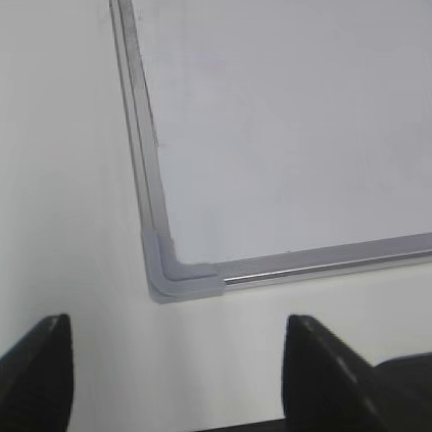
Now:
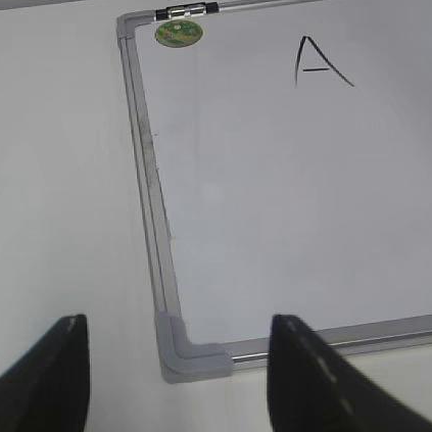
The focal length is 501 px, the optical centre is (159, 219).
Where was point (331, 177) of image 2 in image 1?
[338, 73]
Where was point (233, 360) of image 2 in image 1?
[225, 281]
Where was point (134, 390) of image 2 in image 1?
[121, 312]
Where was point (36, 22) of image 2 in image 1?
out of view
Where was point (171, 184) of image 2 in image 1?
[157, 80]
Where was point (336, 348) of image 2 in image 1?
[331, 267]
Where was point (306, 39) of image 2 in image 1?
out of view
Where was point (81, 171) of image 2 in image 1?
[53, 62]
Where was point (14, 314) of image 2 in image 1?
out of view
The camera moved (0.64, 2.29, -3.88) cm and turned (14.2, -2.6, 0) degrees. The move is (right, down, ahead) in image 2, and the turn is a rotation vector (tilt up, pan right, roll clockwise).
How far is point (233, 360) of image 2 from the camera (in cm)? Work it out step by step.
In image 1: (225, 281)
Lens distortion: small
Corrected for the turn = (225, 281) rotated by (-14.2, 2.6, 0) degrees = (253, 415)
Disparity in y = 415 - 360 = 55 px
Pixels from centre = 415 - 219 = 196 px
Depth = (focal length · move down - pixels from centre · move ahead) / disparity = (501 · 2.29 - 196 · (-3.88)) / 55 = (1147.29 - (-760.48)) / 55 = 1907.77 / 55 = 34.7 cm
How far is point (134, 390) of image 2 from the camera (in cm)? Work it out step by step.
In image 1: (121, 312)
Lens distortion: small
Corrected for the turn = (121, 312) rotated by (-14.2, 2.6, 0) degrees = (142, 449)
Disparity in y = 449 - 390 = 59 px
Pixels from centre = 449 - 219 = 230 px
Depth = (focal length · move down - pixels from centre · move ahead) / disparity = (501 · 2.29 - 230 · (-3.88)) / 59 = (1147.29 - (-892.4)) / 59 = 2039.69 / 59 = 34.6 cm
